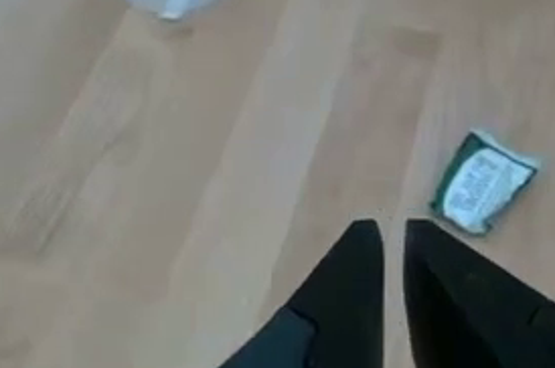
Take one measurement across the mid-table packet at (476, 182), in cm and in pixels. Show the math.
Real size ≈ 3.4 cm
Edge pixels: (449, 167), (510, 202)
Size in pixels = √((510 - 449)² + (202 - 167)²) = 70 px
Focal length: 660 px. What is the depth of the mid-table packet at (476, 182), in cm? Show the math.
Distance = focal length · real size / size in pixels = 660 · 3.4 / 70 = 32.1 cm
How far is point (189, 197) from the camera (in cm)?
33.2
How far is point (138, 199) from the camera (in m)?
0.334
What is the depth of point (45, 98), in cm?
37.1
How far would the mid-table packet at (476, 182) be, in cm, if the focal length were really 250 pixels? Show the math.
Distance = focal length · real size / size in pixels = 250 · 3.4 / 70 = 12.1 cm
